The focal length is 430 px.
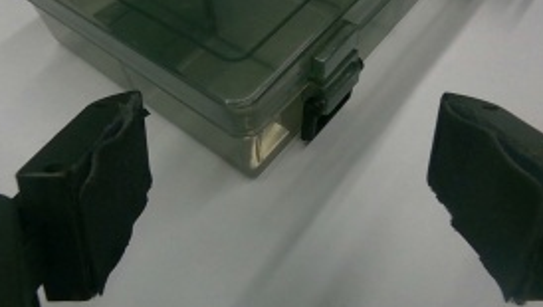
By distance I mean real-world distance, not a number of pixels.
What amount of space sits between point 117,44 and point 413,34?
0.417ft

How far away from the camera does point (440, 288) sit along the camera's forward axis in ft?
0.441

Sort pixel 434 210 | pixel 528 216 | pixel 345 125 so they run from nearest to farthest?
pixel 528 216
pixel 434 210
pixel 345 125

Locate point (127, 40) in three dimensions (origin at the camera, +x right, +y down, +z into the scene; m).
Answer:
(-0.047, -0.037, 0.139)

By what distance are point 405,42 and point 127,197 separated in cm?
14.8

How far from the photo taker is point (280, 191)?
155 millimetres

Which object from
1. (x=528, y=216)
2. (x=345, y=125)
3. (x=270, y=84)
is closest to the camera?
(x=528, y=216)

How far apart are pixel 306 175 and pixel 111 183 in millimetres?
88

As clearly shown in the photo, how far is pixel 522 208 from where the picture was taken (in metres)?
0.078

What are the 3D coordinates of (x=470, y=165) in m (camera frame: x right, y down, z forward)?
(0.042, 0.002, 0.091)

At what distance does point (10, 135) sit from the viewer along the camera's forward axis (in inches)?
6.93

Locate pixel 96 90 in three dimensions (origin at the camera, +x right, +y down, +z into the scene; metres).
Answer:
(-0.078, -0.028, 0.187)

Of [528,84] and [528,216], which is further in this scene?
[528,84]

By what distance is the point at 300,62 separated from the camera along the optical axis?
0.130 meters

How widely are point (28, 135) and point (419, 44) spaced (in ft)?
0.562

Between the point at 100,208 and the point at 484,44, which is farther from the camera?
the point at 484,44

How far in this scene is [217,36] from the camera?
0.137m

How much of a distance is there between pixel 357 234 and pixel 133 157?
0.084 m

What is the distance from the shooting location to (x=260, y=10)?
143 mm

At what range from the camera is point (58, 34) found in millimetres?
192

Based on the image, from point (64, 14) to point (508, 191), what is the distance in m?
0.153

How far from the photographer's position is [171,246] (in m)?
0.146
